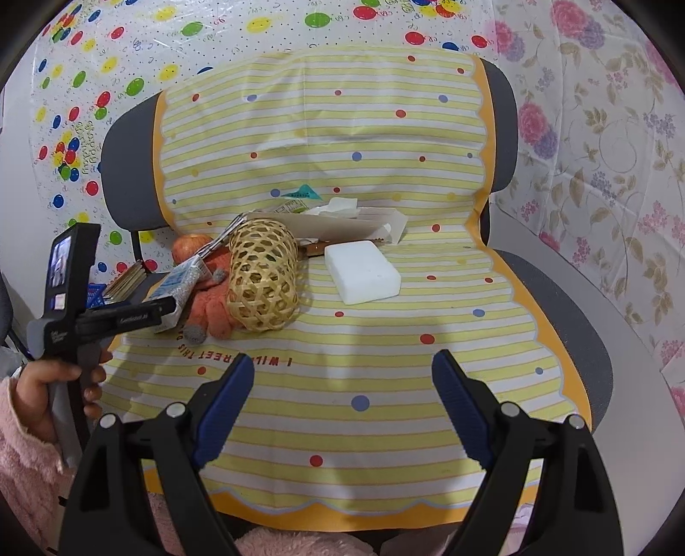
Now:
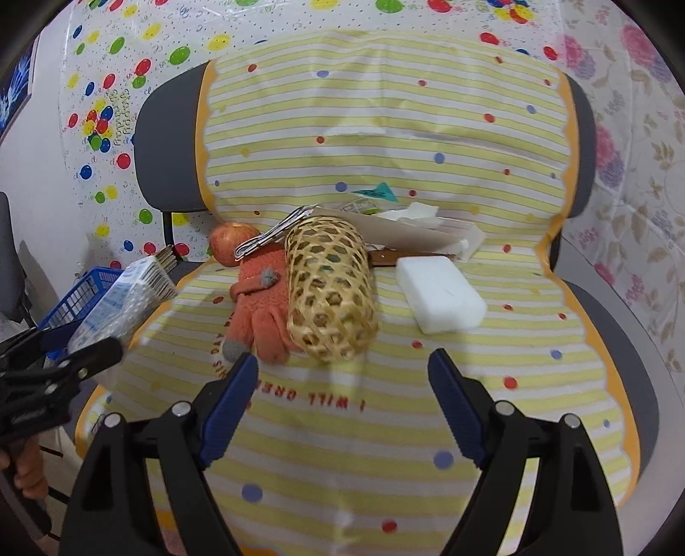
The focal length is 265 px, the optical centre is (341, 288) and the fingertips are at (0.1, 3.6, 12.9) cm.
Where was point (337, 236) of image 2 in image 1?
[266, 233]
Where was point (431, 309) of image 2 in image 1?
[349, 284]
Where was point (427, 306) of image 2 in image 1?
[345, 282]
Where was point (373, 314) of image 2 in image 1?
[290, 288]
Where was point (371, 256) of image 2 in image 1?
[306, 249]
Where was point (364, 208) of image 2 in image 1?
[293, 208]
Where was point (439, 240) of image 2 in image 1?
[362, 227]
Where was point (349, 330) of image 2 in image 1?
[271, 302]
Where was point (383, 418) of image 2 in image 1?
[308, 371]
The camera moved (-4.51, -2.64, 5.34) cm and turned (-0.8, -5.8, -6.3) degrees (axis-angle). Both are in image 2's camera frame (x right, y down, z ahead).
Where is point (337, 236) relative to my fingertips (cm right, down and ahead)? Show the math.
Same point in image 1: (266, 233)
Lens distortion: too large to triangulate
Depth ≈ 24.4 cm
Right of the camera = (x - centre x) * depth / focal length = (337 - 341) * 24.4 / 265 = -0.4 cm
Down from the camera = (y - centre y) * depth / focal length = (236 - 288) * 24.4 / 265 = -4.8 cm
Offset = (right, down, depth) - fingertips = (-0.4, -4.8, 24.4) - (0.1, 3.6, 12.9) = (-0.5, -8.4, 11.5) cm
Between the fingers? no
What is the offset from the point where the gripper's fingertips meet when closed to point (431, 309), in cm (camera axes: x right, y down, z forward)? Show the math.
Same point in image 1: (349, 284)
Lens distortion: too large to triangulate
Depth ≈ 23.6 cm
Right of the camera ≈ 8.4 cm
Down from the camera ≈ 2.0 cm
Offset = (right, down, depth) - fingertips = (8.4, 2.0, 23.6) - (0.1, 3.6, 12.9) = (8.3, -1.6, 10.7) cm
Between the fingers? no
